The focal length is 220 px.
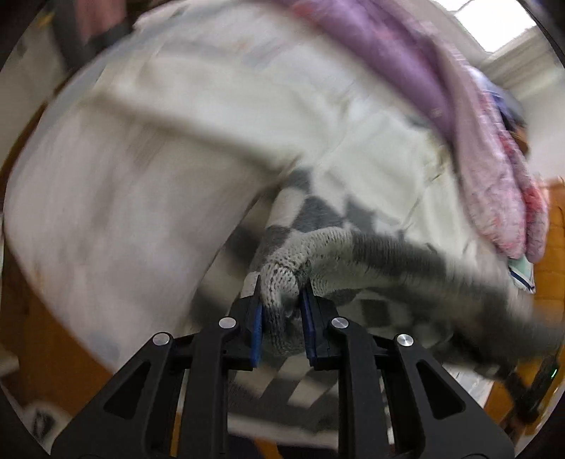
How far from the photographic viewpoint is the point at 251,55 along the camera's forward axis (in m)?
0.319

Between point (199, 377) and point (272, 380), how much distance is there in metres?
0.256

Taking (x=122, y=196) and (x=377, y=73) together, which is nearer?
(x=122, y=196)

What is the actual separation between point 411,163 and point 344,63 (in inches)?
11.44

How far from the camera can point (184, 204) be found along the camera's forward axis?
25.6cm

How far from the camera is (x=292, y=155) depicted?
287 mm

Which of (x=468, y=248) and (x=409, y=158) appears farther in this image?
(x=468, y=248)

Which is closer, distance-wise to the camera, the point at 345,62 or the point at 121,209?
the point at 121,209

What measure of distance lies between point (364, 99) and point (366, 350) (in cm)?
45.6

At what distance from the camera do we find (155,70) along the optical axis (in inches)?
9.70

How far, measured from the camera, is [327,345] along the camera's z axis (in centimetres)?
6.9

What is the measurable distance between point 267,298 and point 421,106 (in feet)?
2.162

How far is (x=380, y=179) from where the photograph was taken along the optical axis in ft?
1.132

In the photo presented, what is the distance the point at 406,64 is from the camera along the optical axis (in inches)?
15.61

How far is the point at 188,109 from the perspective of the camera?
261 mm

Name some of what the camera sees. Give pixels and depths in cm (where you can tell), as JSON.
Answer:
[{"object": "cream garment", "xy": [219, 117], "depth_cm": 27.1}, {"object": "grey-and-white checked knit sweater", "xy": [318, 244]}]

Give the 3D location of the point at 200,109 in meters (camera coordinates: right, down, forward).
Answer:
(-0.119, -0.172, 0.266)

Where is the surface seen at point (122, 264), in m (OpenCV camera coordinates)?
(-0.207, 0.048, 0.222)
